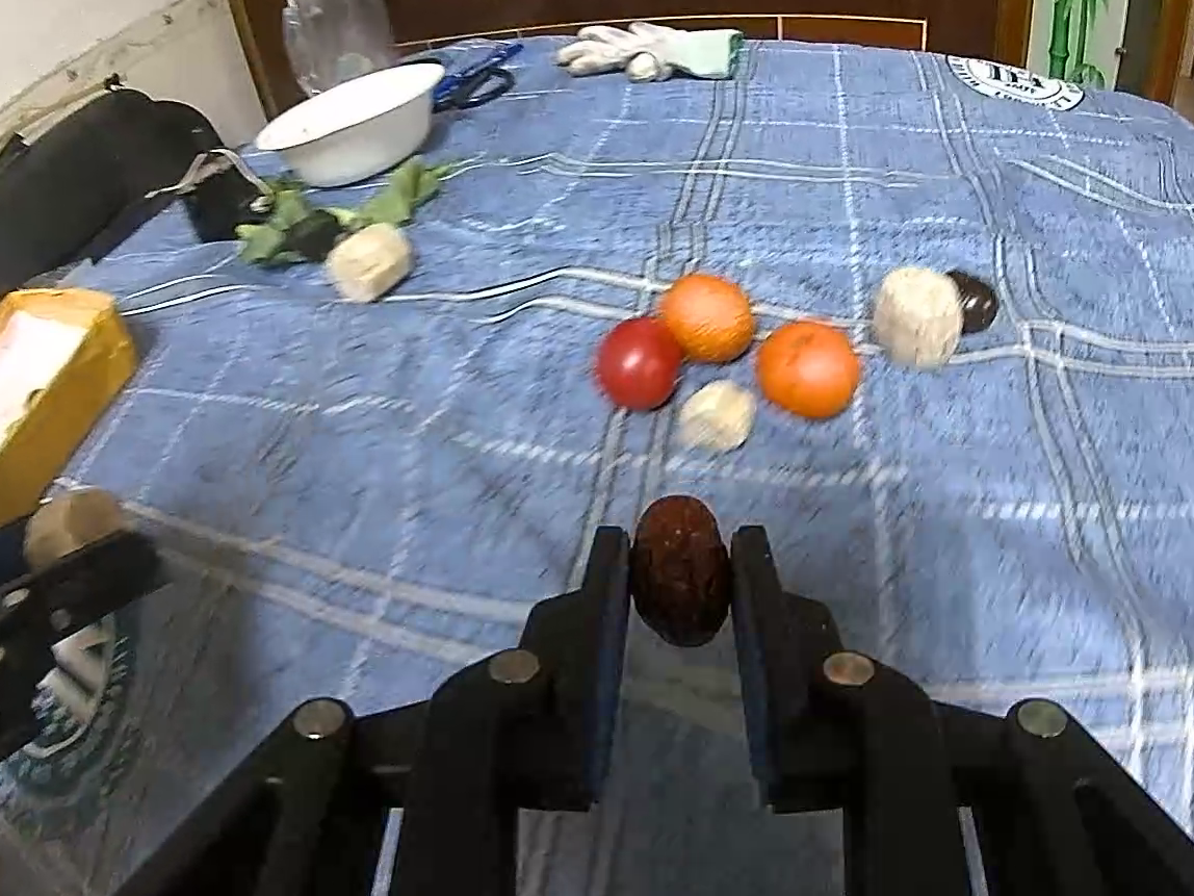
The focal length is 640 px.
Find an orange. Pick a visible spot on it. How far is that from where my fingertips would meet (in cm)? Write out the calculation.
Where the fingertips would meet: pixel (679, 563), depth ~ 12.9 cm
Orange: pixel (806, 364), depth ~ 20.2 cm
Forward = object depth - fingertip depth = 20.2 - 12.9 = 7.3 cm
Right of the fingertips ~ 4.1 cm
Down from the fingertips ~ -4.4 cm
Straight-line distance = sqrt(forward**2 + right**2 + down**2) = sqrt(7.3**2 + 4.1**2 + (-4.4)**2) = 9.5 cm
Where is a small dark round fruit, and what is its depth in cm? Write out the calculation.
Position in the image: (679, 562)
Edges: (674, 495), (685, 647)
Span in pixels = sqrt((685 - 674)**2 + (647 - 495)**2) = 152 px
Physical span ~ 2.9 cm
Depth = focal length * physical span / span in pixels = 640 * 2.9 / 152 = 12.2 cm
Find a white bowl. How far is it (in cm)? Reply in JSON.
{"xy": [356, 130], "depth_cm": 36.5}
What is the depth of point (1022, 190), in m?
0.308
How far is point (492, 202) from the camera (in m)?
0.347
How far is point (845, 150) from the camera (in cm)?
36.4
